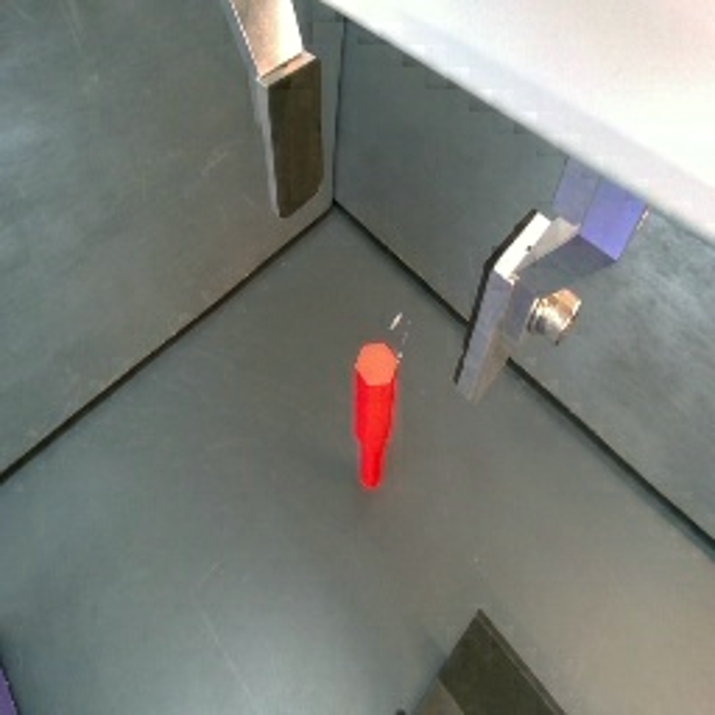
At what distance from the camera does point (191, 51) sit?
358mm

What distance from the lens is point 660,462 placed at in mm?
299

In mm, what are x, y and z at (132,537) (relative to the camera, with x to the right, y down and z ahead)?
(-145, 89, 291)

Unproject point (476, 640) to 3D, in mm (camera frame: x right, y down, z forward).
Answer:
(68, 113, 233)

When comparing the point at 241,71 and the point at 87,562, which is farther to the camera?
the point at 241,71

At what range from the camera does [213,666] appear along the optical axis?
0.839ft

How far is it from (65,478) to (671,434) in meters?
0.423

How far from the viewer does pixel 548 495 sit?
305mm

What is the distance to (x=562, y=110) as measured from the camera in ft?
0.218

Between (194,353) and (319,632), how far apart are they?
19.6 cm

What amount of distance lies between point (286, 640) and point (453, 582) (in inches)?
4.24

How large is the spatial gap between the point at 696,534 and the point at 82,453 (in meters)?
0.432

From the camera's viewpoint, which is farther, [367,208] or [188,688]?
[367,208]

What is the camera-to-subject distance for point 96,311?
0.331 meters

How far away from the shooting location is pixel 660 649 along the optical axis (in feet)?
0.851

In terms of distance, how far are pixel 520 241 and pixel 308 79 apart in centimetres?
6.4

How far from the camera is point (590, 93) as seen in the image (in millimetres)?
64

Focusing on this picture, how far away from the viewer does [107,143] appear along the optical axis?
330 mm

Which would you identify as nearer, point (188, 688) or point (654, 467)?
point (188, 688)

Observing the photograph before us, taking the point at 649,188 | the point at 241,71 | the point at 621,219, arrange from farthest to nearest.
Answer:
the point at 241,71 → the point at 621,219 → the point at 649,188

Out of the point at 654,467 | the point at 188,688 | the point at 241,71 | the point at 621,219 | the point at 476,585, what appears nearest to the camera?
the point at 621,219

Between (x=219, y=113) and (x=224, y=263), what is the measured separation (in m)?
0.096

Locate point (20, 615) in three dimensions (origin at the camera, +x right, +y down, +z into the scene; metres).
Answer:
(-0.203, 0.118, 0.268)
